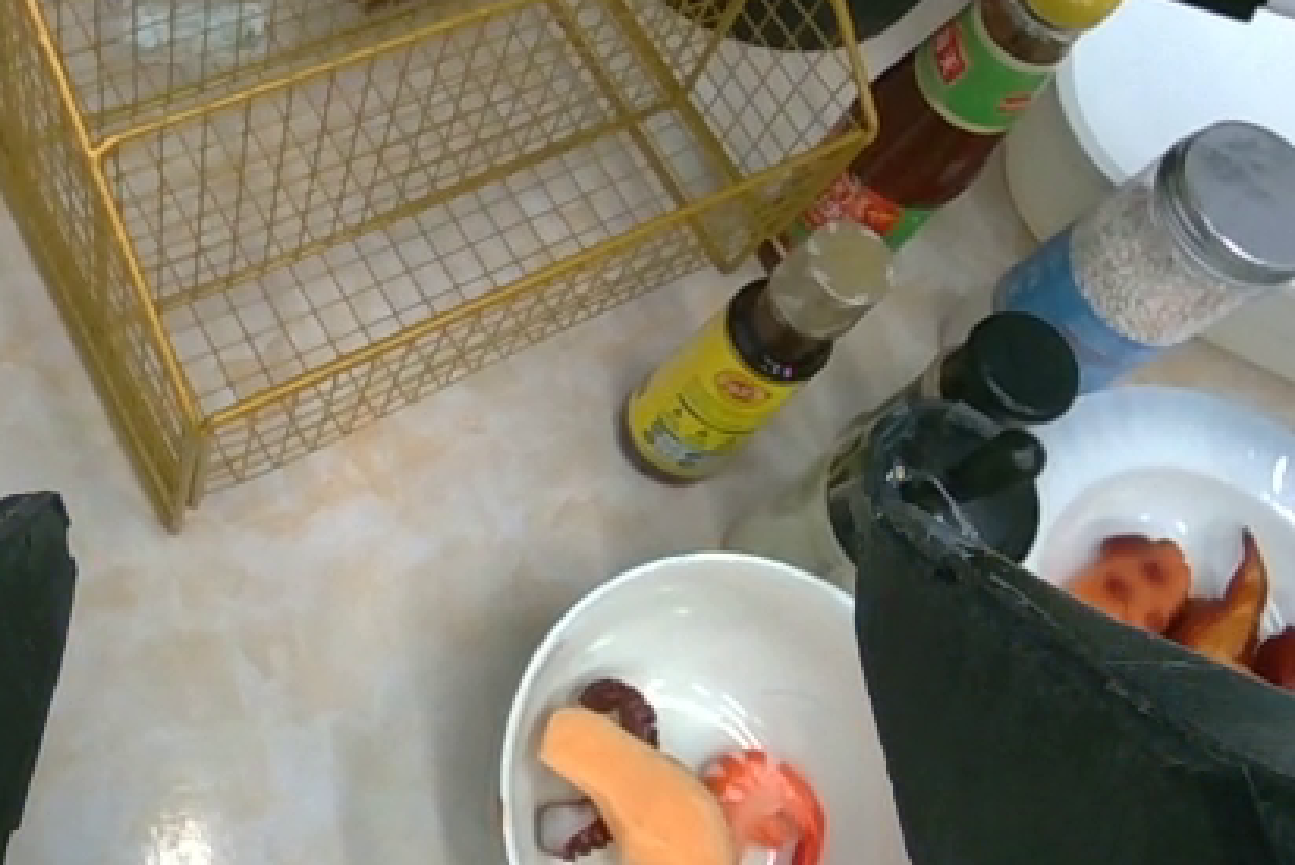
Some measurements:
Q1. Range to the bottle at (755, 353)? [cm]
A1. 43.1 cm.

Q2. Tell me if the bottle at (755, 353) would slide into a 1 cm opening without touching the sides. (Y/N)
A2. N.

